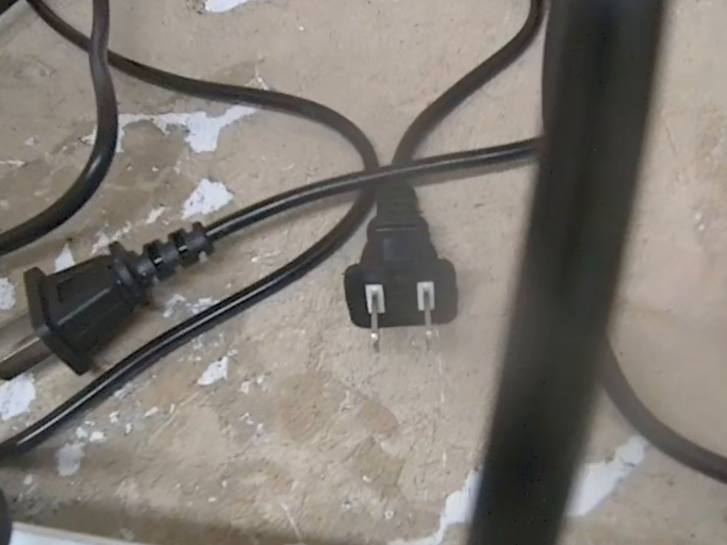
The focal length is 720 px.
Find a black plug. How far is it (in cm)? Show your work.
Position in the image: (401, 279)
Edges: (344, 289), (433, 245)
Size in the image = sqrt((433 - 344)**2 + (289 - 245)**2) = 99 px
Real size ~ 2.5 cm
Depth = focal length * real size / size in the image = 720 * 2.5 / 99 = 18.2 cm
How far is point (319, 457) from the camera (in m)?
0.172
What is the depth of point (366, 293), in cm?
17.8
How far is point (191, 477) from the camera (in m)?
0.172
